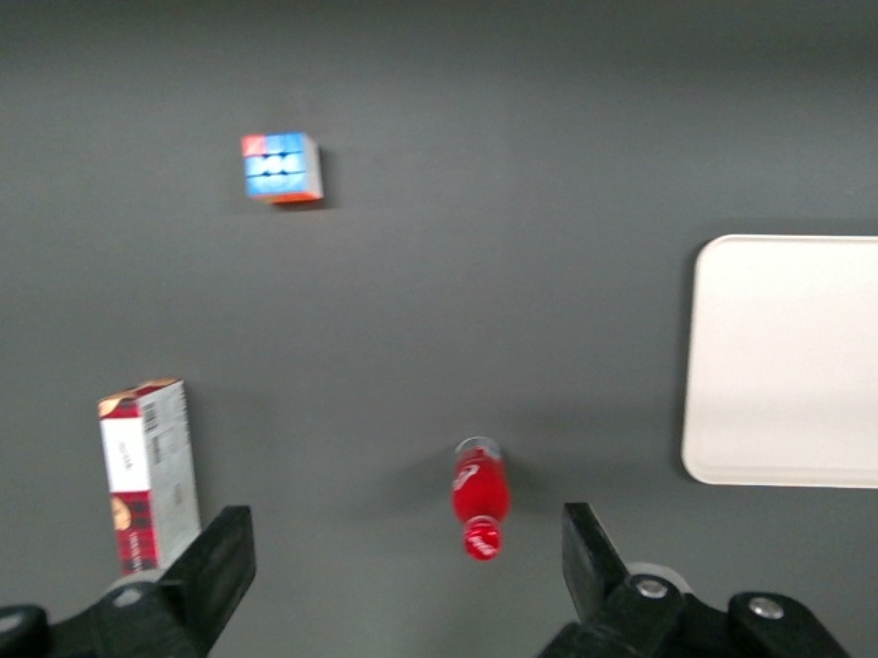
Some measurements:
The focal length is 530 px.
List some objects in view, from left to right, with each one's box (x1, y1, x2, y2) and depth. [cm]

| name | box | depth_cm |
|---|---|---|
| red and white box | [97, 378, 202, 574] | 52.0 |
| rubik's cube | [241, 132, 324, 203] | 50.4 |
| red bottle | [451, 436, 510, 561] | 44.5 |
| white tray | [682, 234, 878, 488] | 55.8 |

